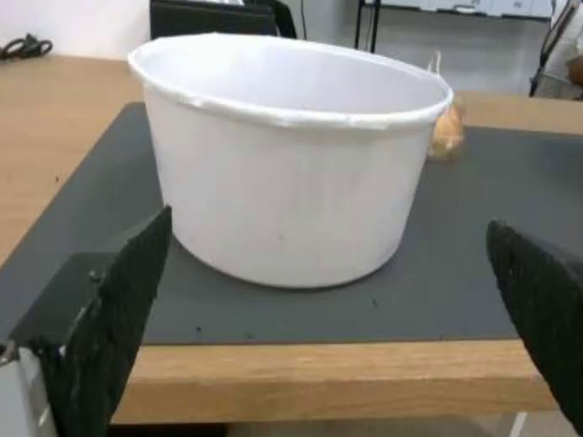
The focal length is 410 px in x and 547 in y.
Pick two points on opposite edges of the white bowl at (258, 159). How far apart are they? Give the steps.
Actual size ≈ 17.4 cm
Edge pixels: (154, 145), (418, 181)
Apparent size = √((418 − 154)² + (181 − 145)²) = 266 px
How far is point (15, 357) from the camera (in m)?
0.076
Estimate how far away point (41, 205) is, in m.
0.328
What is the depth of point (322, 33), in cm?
287.7
